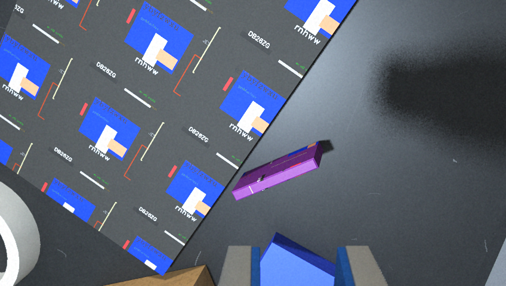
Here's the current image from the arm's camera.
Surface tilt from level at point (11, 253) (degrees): 0
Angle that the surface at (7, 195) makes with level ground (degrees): 90
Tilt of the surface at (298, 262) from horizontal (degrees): 0
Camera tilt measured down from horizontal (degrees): 68
